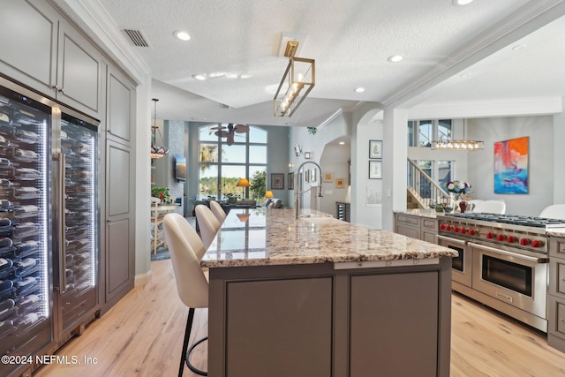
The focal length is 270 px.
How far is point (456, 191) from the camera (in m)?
3.45
